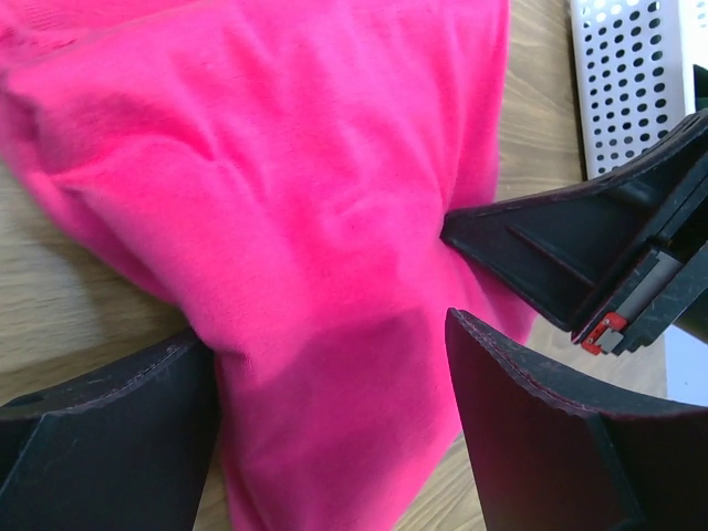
(1) How far does the surface at (337, 332) lie from the point of view of this shot in cm? Tell me briefly.
Solution: 14.8 cm.
(2) The surface at (351, 461) — depth in cm? Tell me briefly.
Solution: About 14.3 cm.
(3) At what distance from the camera does the surface at (146, 228) appear in cm? Answer in a sentence.
Solution: It's 11.0 cm away.
(4) Measure the surface at (95, 157) to the surface at (351, 461), straight line. Give it in cm. Tell me briefly.
Solution: About 11.8 cm, straight-line.
(5) Would you say the surface at (583, 476) lies more than 14 cm from where the camera is?
Solution: No.
(6) In this picture, how far from the camera is the surface at (95, 157) in cm? Tell me briefly.
Solution: Roughly 11.0 cm.
(7) From the camera, how far is the surface at (355, 490) in cm? Tell me briefly.
Solution: 14.2 cm.
(8) Find out if the surface at (37, 278) is farther than 5 cm from the camera
Solution: Yes.
